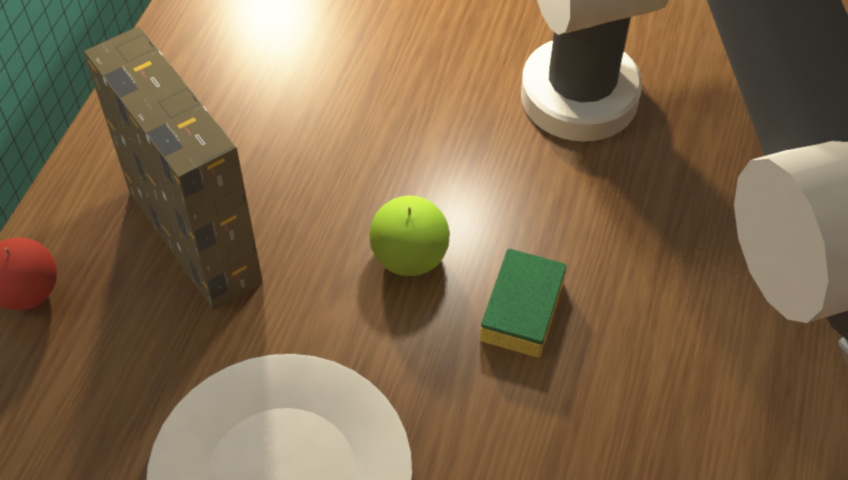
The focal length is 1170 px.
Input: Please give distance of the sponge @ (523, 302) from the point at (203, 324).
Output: 0.30 m
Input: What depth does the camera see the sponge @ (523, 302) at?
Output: 1.09 m
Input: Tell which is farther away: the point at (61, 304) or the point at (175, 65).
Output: the point at (175, 65)
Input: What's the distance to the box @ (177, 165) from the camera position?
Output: 0.96 m
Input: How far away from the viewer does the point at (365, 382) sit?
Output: 1.05 m
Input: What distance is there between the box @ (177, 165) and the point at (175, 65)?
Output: 0.38 m
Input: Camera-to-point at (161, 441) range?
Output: 1.02 m
